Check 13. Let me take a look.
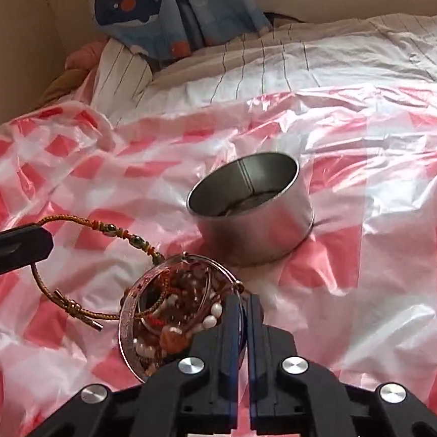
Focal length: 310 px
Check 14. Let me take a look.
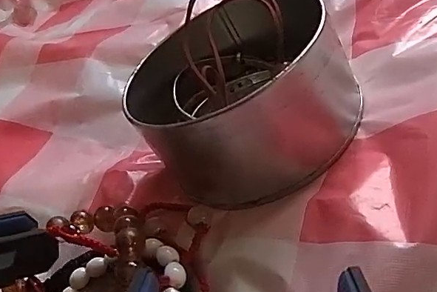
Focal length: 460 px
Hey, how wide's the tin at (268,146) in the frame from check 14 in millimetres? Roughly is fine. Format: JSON {"result_mm": 87}
